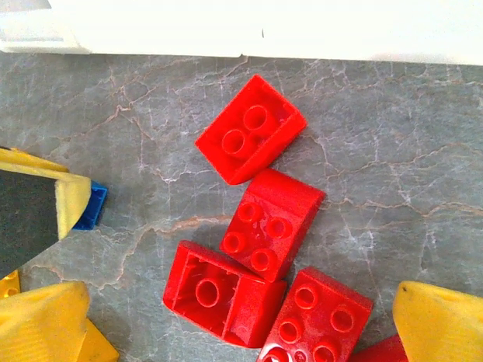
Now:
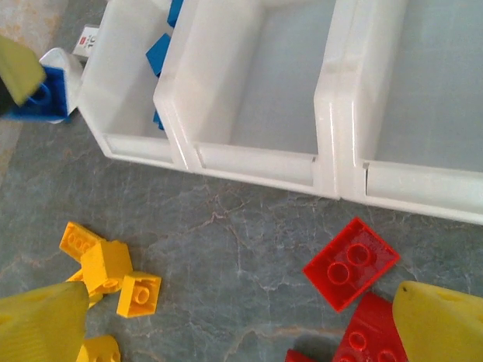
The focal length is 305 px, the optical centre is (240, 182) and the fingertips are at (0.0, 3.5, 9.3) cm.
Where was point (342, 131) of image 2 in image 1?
out of view
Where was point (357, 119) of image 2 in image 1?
out of view
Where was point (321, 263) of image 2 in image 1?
[216, 133]
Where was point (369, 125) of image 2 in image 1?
out of view
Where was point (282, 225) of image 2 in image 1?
[188, 109]
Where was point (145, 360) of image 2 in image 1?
[43, 274]
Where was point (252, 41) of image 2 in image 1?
out of view
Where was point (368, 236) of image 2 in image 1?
[269, 97]
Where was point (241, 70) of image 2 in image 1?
out of view
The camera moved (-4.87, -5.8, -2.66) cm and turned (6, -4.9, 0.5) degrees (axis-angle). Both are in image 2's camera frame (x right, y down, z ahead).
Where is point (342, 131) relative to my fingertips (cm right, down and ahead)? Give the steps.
In image 1: out of view, so can't triangulate
Estimated depth ≈ 15.3 cm
Right of the camera = (x − centre x) × depth ÷ focal length = (342 − 240) × 15.3 ÷ 305 = 5.1 cm
Down from the camera = (y − centre y) × depth ÷ focal length = (131 − 182) × 15.3 ÷ 305 = -2.6 cm
Offset = (right, down, depth) − fingertips = (5.1, -2.6, 15.3) − (0.0, 3.5, 9.3) = (5.1, -6.1, 6.0) cm
Is that point where the fingertips would close? no
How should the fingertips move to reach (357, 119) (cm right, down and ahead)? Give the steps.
In image 1: out of view, so can't triangulate
Estimated depth ≈ 14.8 cm
Right of the camera = (x − centre x) × depth ÷ focal length = (357 − 240) × 14.8 ÷ 305 = 5.7 cm
Down from the camera = (y − centre y) × depth ÷ focal length = (119 − 182) × 14.8 ÷ 305 = -3.1 cm
Offset = (right, down, depth) − fingertips = (5.7, -3.1, 14.8) − (0.0, 3.5, 9.3) = (5.7, -6.6, 5.5) cm
Is that point where the fingertips would close? no
